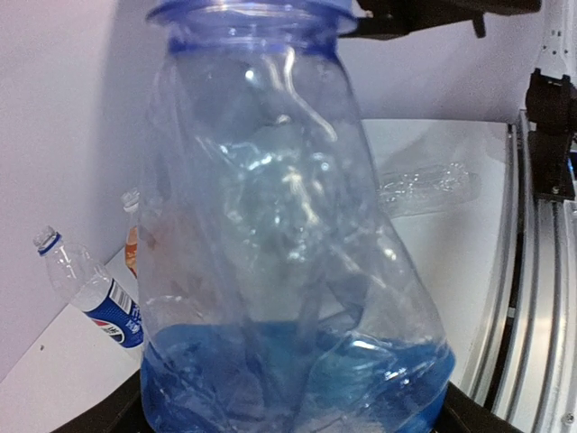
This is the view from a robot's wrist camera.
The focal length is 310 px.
What depth does the camera see the surface at (469, 328) at?
[A] 26.1 cm
[B] 13.0 cm
[A] 26.1 cm

So is the surface at (508, 206) further from the camera than 65 cm, would you say?
[A] No
[B] Yes
[A] No

Give me the depth of the surface at (455, 321).
[A] 45.8 cm
[B] 76.6 cm
[C] 27.4 cm
[D] 128.0 cm
[C] 27.4 cm

Distance of the surface at (192, 373) from the lens?
[A] 23.9 cm
[B] 3.4 cm
[C] 12.4 cm
[D] 6.5 cm
[D] 6.5 cm

i need the depth for the surface at (461, 303)
[A] 28.7 cm
[B] 42.0 cm
[C] 13.4 cm
[D] 19.6 cm
[A] 28.7 cm

Depth reading at the surface at (376, 62)?
[A] 125.0 cm
[B] 65.6 cm
[C] 453.8 cm
[D] 238.1 cm
[B] 65.6 cm

Judge whether the surface at (121, 247) lies more than 40 cm away from the camera.
[A] No
[B] Yes
[B] Yes

